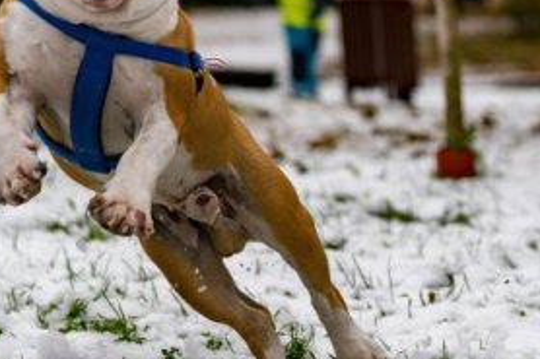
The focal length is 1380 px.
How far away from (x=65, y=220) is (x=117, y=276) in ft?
4.01

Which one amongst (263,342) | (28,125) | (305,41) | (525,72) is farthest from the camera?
(525,72)

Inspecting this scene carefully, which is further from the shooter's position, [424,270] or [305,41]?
[305,41]

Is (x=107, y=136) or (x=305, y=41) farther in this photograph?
(x=305, y=41)

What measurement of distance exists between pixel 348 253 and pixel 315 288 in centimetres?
186

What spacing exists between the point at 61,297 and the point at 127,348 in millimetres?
627

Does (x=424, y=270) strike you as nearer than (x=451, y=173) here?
Yes

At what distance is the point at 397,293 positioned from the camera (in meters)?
5.25

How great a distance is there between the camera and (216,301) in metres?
4.15

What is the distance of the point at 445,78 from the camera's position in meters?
8.33

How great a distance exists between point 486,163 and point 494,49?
54.1ft

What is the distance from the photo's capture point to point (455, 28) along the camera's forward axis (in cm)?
822

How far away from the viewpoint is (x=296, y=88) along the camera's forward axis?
45.9 ft

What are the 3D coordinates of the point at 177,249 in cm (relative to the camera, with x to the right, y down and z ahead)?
(-28, 21, 413)

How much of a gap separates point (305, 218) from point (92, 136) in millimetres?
715

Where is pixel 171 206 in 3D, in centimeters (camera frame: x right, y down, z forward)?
(-29, 8, 403)

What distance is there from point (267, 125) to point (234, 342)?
617cm

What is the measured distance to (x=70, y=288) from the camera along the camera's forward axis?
5108mm

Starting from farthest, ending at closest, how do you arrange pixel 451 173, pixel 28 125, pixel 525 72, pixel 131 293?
pixel 525 72, pixel 451 173, pixel 131 293, pixel 28 125

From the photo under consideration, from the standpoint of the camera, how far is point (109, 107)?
3.68 metres

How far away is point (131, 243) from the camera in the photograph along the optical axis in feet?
19.7

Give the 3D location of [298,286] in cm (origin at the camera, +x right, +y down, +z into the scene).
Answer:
(11, 42, 539)

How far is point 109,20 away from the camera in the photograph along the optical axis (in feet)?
11.7
